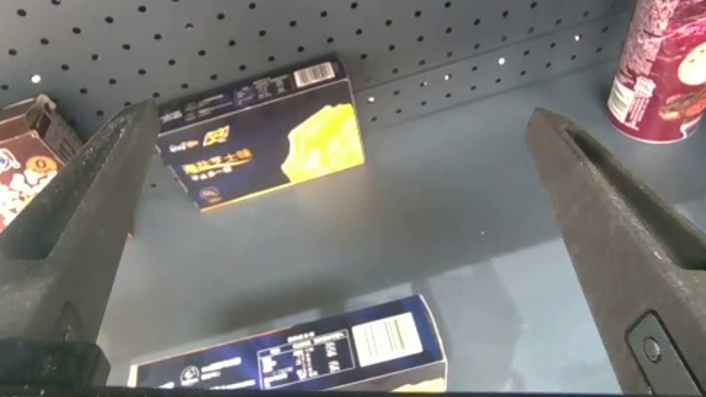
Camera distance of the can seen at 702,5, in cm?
about 30.2 cm
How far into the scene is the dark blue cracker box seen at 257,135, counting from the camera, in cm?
about 39.5 cm
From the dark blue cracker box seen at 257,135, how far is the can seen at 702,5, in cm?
about 32.1 cm
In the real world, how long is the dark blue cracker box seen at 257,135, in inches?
about 6.5 in
